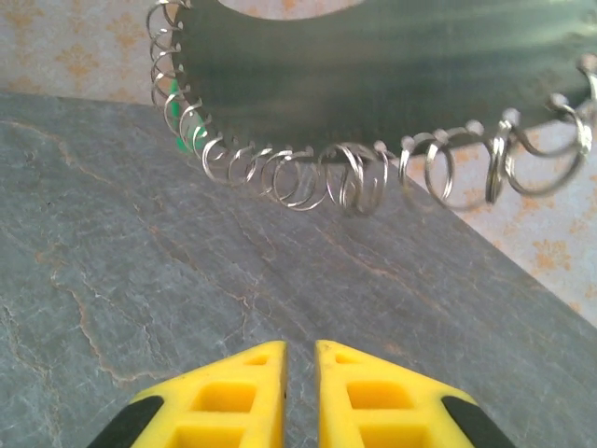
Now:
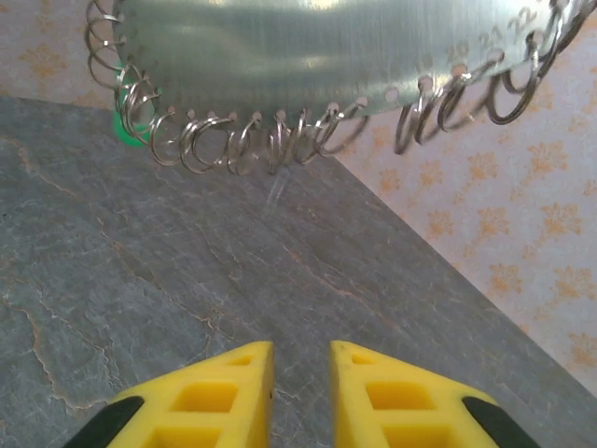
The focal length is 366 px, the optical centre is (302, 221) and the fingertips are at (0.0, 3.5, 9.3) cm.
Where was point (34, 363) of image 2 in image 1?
[81, 338]
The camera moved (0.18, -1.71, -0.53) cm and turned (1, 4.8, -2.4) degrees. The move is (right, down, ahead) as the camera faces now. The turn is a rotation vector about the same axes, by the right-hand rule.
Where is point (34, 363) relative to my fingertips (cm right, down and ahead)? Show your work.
Same point in image 1: (81, 338)
Lens distortion: small
Without the rotation = (81, 338) rotated by (-1, -4.8, 2.4) degrees = (30, 341)
Disparity in y = 341 - 363 = -22 px
Pixels from centre = 341 - 221 = 120 px
Depth = (focal length * move down - pixels from centre * move ahead) / disparity = (366 * (-1.71) - 120 * (-0.53)) / (-22) = (-625.86 - (-63.6)) / (-22) = -562.26 / (-22) = 25.6 cm
Right of the camera: about -19.0 cm
Down from the camera: about 10.1 cm
From the fingertips = (right, down, depth) - fingertips = (-19.0, 10.1, 25.6) - (0.0, 3.5, 9.3) = (-19.0, 6.6, 16.3) cm
Would closing now pinch that exact spot? no
